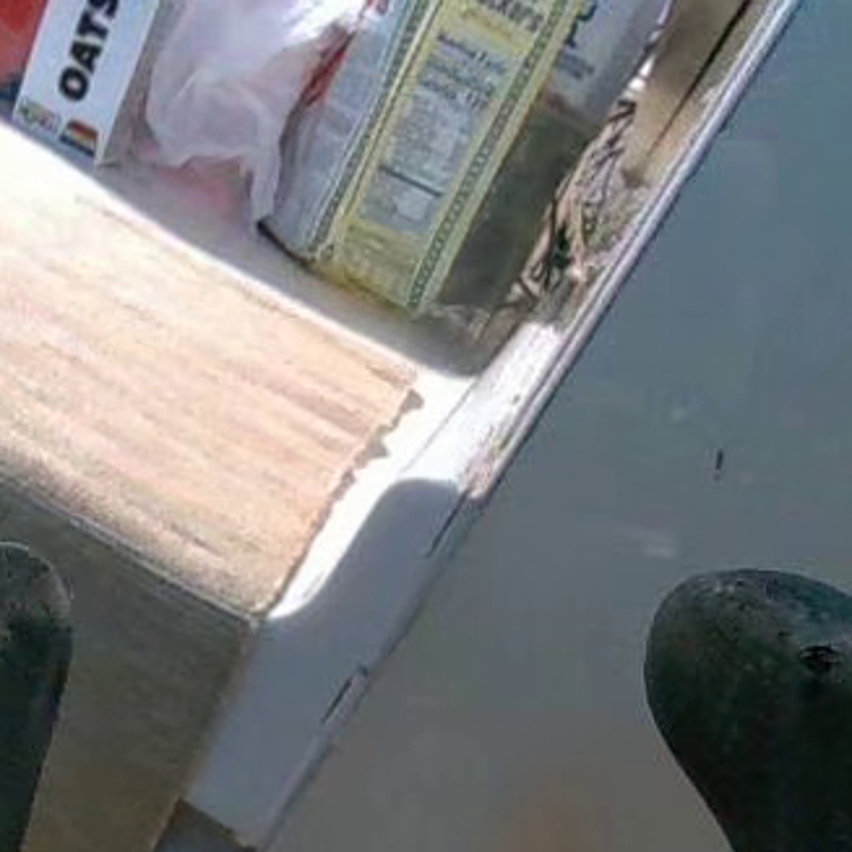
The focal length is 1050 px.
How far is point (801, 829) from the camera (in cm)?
8.1
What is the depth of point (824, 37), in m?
0.12
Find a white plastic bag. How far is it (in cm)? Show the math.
Location: (269, 9)
Opposite edges: (174, 29), (303, 85)
Span in pixels = √((303 − 174)² + (85 − 29)²) = 141 px
Physical span ≈ 6.2 cm
Distance = focal length × physical span ÷ span in pixels = 1050 × 6.2 ÷ 141 = 46.2 cm
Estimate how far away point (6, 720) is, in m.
0.09
